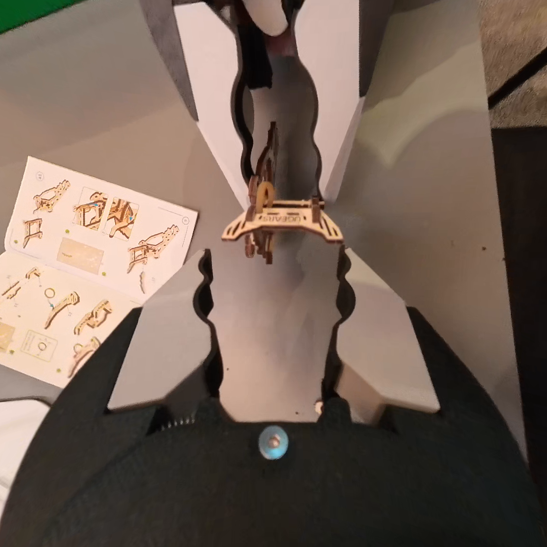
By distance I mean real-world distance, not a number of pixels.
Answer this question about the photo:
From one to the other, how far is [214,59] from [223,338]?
18.2 centimetres

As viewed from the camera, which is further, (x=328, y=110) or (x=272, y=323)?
(x=272, y=323)

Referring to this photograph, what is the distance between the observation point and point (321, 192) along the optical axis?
0.447 feet

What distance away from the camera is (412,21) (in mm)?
181

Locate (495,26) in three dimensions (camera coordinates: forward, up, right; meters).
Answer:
(0.773, 0.792, 0.713)

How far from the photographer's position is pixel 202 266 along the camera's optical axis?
0.115 m

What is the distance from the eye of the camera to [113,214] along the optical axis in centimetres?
21.2

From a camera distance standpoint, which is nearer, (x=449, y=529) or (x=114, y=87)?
(x=449, y=529)

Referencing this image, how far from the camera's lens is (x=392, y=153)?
187mm

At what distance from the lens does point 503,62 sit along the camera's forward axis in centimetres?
77.6

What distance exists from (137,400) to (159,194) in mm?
189

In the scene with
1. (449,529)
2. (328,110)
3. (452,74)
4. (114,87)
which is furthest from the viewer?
(114,87)

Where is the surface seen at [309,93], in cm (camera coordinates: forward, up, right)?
(19.2, 14.2, 2.9)

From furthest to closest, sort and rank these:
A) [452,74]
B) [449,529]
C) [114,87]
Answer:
[114,87], [452,74], [449,529]

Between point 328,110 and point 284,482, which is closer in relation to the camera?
point 284,482

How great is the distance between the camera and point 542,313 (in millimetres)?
182

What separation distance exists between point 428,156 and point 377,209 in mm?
53

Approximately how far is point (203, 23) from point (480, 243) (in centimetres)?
22.0

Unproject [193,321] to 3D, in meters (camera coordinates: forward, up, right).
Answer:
(0.083, -0.017, -0.027)

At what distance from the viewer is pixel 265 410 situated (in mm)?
207

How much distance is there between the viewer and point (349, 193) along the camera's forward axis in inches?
7.57

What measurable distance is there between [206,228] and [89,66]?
0.564ft

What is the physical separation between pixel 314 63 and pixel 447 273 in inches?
6.69
